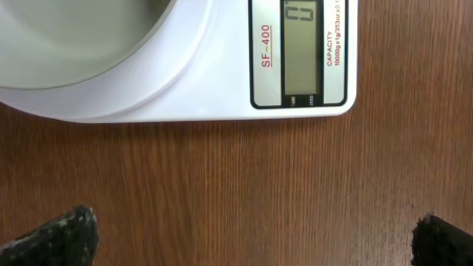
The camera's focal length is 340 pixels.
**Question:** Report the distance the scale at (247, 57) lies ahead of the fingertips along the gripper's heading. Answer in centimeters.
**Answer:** approximately 10.8cm

